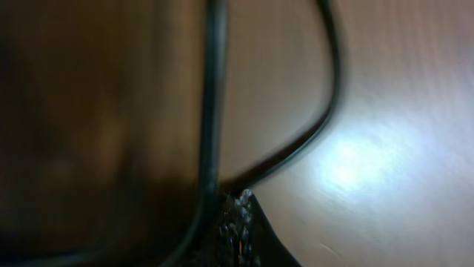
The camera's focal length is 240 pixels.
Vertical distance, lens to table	10 cm
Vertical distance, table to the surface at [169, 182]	0 cm
